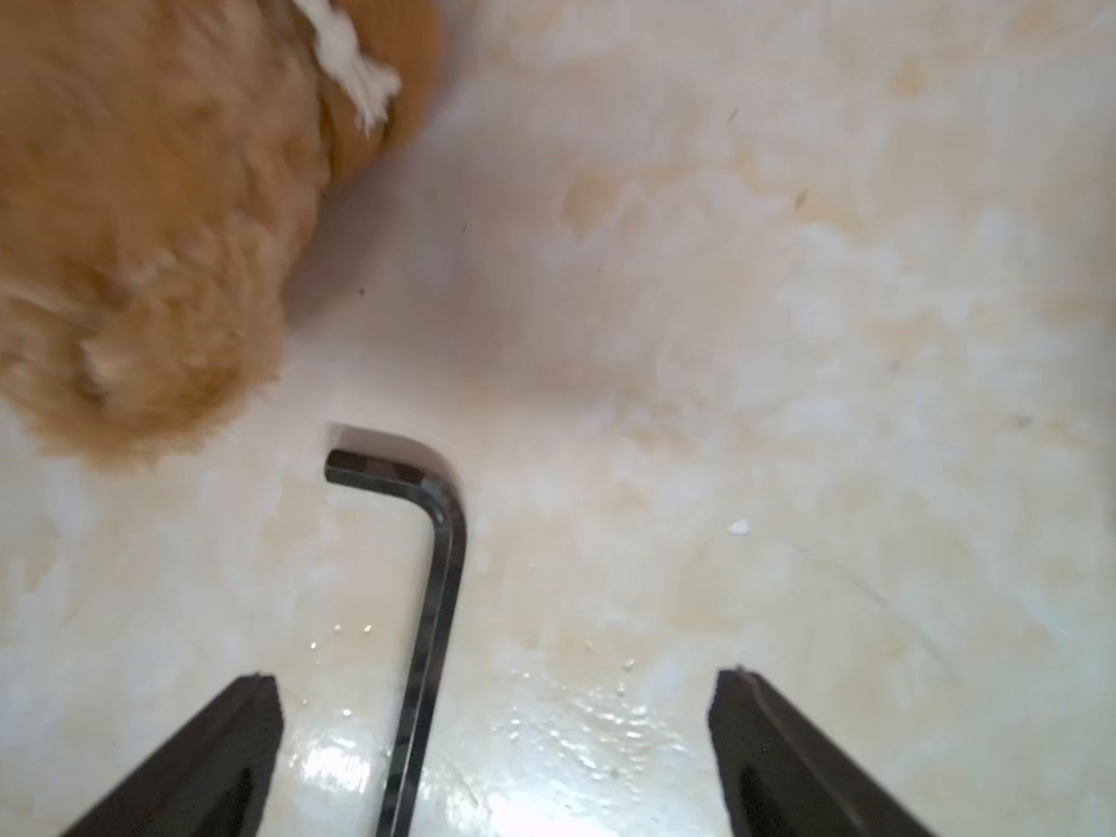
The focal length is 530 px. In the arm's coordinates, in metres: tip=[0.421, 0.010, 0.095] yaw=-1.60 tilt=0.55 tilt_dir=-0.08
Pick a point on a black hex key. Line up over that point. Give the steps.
Black hex key: pixel (436, 581)
Spot straight below the gripper: (483, 587)
Gap right in the image ≈ -0.015 m
Gap up in the image ≈ 0.003 m
Image right, in the arm's axes = (cos(yaw), sin(yaw)) = (cos(-1.60), sin(-1.60)) = (-0.029, -1.000)
Image up, in the arm's axes = (-sin(yaw), cos(yaw)) = (1.000, -0.029)
Move = gap right × image right + gap up × image up = -0.015 × (-0.029, -1.000) + 0.003 × (1.000, -0.029) = (0.003, 0.015) m
New position = tip + move = (0.421, 0.010) + (0.003, 0.015) = (0.424, 0.025) m
Length of the move = √(0.003² + 0.015²) = 0.015 m
Lined up before moving (within 0.02 m)? 0.015 < 0.02, so yes
